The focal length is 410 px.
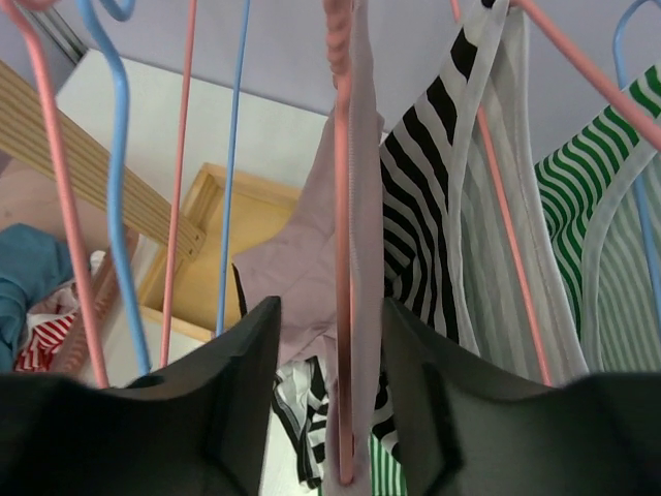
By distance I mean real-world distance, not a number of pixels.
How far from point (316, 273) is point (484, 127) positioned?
364 millimetres

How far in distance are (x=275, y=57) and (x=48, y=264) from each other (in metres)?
0.417

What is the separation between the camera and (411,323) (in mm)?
110

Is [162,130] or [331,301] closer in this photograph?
[331,301]

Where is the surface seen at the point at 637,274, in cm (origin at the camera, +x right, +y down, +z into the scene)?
(16.8, 1.2, 22.1)

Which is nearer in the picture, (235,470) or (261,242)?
(235,470)

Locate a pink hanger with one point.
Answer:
(341, 258)

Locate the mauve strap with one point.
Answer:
[364, 207]

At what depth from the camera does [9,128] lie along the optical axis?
26.9 centimetres

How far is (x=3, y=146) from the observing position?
272mm

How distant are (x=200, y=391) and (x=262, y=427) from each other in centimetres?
4.3

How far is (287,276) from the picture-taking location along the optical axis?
1.854 ft

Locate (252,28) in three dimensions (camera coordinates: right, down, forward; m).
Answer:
(-0.112, -0.305, 0.546)

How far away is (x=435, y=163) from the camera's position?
0.289m

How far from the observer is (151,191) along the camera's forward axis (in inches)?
17.35

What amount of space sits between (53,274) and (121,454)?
1.915ft

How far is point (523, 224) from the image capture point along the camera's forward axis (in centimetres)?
20.4

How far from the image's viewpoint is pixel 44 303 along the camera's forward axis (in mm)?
507

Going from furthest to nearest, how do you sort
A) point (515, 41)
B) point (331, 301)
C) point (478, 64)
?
point (331, 301) > point (478, 64) > point (515, 41)
